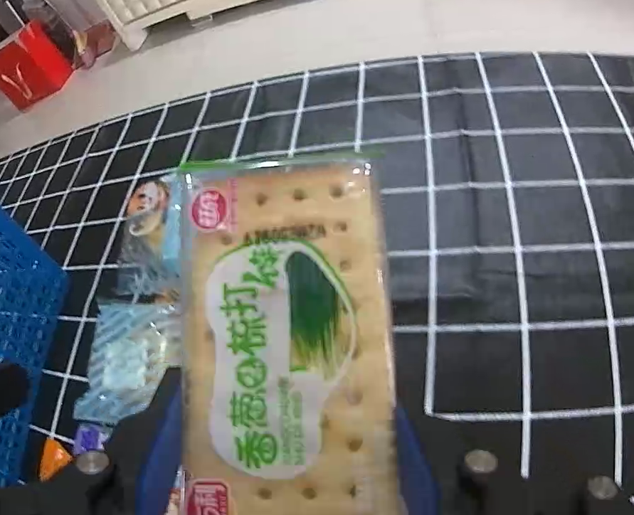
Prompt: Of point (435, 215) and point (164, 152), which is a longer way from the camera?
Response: point (164, 152)

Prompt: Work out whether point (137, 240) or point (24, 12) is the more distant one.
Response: point (24, 12)

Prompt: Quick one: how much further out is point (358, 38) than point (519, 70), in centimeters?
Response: 82.9

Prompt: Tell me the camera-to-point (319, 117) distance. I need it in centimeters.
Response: 33.9

